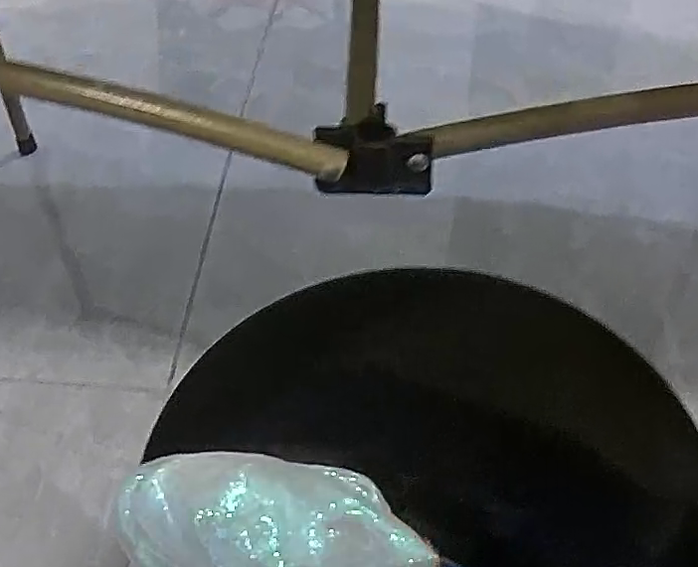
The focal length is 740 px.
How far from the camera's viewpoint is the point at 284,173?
0.78 metres

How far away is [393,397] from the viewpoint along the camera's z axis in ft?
1.18

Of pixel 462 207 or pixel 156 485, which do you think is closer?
pixel 156 485

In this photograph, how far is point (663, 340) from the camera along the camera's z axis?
0.64 metres

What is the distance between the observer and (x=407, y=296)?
0.32 m

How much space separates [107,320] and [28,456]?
148mm

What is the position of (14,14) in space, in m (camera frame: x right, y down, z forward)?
(-0.531, -0.467, 1.083)

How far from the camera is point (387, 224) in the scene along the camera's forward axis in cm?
72.9

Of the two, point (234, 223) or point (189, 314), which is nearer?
point (189, 314)

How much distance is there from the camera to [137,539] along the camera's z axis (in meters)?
0.12

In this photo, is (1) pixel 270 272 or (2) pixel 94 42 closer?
(1) pixel 270 272

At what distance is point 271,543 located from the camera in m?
0.12

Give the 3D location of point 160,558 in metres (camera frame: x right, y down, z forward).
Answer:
(-0.033, 0.047, 0.120)

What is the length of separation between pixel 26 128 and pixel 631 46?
0.83 meters

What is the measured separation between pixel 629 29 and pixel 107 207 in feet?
2.67

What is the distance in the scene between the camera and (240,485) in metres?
0.13

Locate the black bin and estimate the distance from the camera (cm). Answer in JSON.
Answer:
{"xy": [498, 395], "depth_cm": 34.8}

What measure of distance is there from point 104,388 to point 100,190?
0.26m
